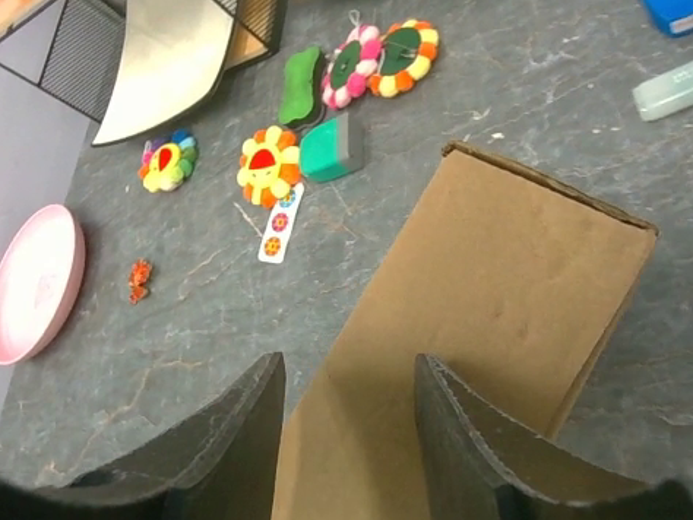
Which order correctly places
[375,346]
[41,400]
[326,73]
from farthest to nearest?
[41,400], [326,73], [375,346]

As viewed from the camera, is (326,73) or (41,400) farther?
(41,400)

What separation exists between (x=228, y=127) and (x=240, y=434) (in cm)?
52.2

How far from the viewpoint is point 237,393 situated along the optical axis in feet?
0.369

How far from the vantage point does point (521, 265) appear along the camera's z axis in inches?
5.97

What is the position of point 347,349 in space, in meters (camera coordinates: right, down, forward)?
(0.000, 0.026, 0.163)

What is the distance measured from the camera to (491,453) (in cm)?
8.2

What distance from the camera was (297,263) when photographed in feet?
1.498

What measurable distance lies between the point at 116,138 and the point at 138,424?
1.053 ft

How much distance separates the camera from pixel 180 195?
59.2 cm

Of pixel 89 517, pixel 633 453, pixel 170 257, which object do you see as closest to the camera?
pixel 89 517

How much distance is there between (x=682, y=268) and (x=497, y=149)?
0.139 meters

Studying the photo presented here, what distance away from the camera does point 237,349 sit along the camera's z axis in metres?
0.465

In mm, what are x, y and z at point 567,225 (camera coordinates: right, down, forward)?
(58, -9, 150)

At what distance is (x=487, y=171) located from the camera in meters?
0.163

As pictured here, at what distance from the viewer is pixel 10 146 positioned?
0.780 metres

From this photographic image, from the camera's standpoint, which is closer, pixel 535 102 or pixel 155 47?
pixel 535 102

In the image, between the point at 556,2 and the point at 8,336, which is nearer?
the point at 556,2

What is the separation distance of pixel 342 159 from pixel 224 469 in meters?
0.370

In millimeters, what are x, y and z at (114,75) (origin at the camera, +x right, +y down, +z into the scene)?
(-308, -245, 773)

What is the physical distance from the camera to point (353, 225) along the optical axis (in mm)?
434

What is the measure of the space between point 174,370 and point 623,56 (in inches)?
16.55

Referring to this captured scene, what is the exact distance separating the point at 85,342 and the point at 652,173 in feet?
1.828
